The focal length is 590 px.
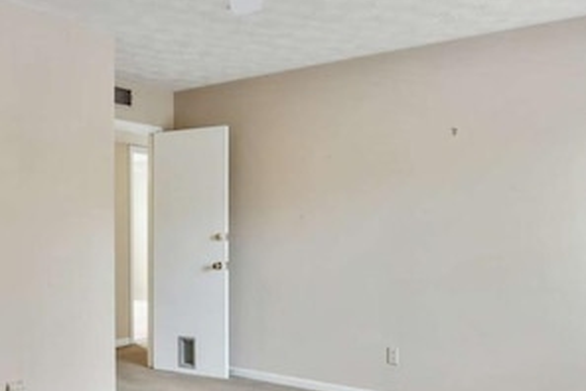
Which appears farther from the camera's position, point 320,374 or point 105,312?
point 320,374

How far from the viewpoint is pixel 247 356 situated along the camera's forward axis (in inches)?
180

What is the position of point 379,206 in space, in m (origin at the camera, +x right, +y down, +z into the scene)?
(0.60, 0.08, 4.00)

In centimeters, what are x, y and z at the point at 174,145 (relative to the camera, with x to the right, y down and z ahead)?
(-95, -40, 486)

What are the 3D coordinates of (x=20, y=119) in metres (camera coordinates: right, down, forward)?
(-1.43, -0.39, 3.21)

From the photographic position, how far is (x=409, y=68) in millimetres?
3908

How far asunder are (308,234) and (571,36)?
213 cm

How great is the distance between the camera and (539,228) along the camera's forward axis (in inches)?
134

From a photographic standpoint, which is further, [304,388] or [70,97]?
[304,388]

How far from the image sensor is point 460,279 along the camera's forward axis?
3.65 meters

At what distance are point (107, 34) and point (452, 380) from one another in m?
3.00

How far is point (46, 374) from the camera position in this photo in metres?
3.23

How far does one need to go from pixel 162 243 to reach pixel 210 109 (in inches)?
45.9

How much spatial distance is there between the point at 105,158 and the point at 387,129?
182 cm

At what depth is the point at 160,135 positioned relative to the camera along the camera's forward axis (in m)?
4.92

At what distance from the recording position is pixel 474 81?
12.0ft

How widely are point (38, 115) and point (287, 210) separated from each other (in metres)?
1.85

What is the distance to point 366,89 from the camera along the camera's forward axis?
4096mm

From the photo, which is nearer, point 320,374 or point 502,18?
point 502,18

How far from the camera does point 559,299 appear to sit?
10.9 ft

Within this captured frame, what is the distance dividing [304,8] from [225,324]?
8.06ft
